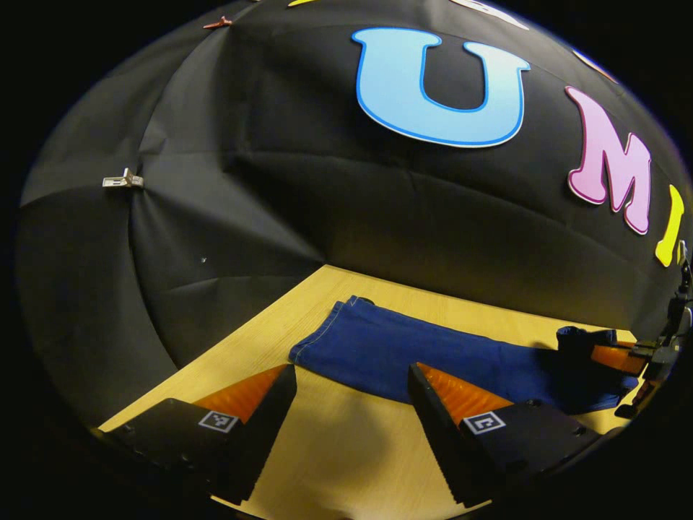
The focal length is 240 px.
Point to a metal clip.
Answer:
(124,180)

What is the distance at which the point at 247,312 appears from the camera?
1.698 feet

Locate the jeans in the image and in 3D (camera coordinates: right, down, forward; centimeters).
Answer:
(399, 351), at (7.8, 15.3, 31.1)

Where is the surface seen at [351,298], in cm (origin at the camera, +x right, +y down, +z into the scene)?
(1.0, 8.4, 43.6)

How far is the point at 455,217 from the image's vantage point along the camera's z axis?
1.251ft

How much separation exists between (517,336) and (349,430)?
0.40m

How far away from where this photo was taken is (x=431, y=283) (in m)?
0.49

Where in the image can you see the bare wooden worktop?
(341, 448)

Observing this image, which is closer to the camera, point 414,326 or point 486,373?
point 486,373

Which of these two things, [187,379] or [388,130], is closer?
[187,379]

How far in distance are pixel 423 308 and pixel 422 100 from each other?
1.458ft

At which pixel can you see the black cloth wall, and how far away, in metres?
[219,217], 0.464 metres

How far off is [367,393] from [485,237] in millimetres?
365

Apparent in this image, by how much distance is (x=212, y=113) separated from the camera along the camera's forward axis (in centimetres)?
36.4

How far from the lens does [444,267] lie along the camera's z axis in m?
0.45

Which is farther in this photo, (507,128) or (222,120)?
(222,120)

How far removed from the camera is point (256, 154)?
43.3cm

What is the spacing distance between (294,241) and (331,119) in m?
0.31

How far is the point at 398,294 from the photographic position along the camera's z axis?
19.01 inches

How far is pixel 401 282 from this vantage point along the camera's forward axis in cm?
51.2

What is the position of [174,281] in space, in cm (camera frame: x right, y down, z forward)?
(-42.2, 5.6, 44.8)
